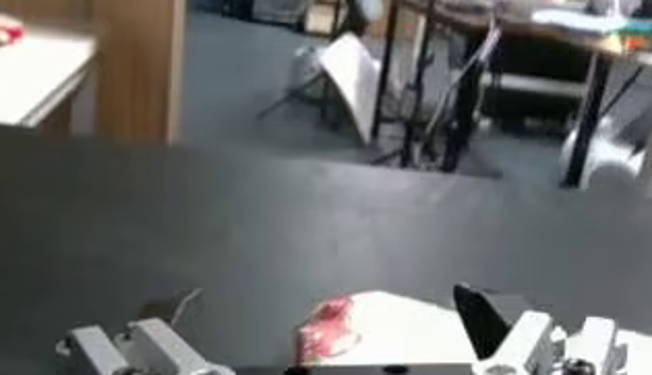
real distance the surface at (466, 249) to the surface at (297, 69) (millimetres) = 3691
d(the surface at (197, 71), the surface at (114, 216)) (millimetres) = 3916
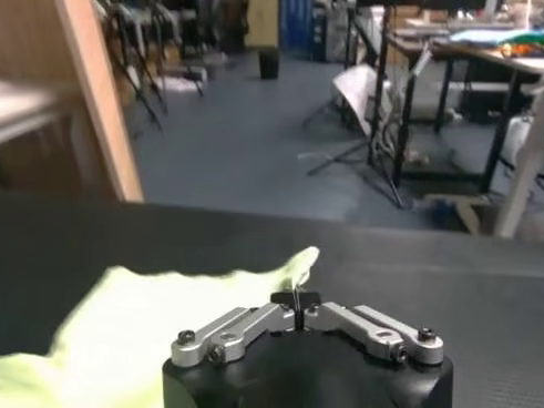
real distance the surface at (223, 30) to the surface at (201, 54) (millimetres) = 762
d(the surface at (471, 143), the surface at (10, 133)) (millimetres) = 2828
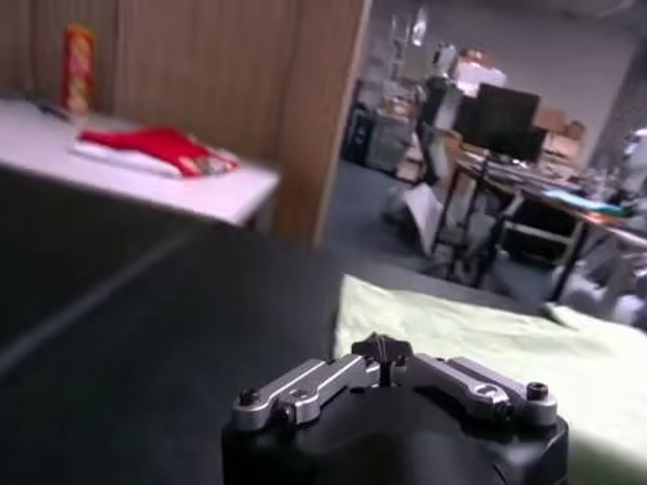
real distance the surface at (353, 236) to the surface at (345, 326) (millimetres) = 2894
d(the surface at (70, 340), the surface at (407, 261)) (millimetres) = 2834
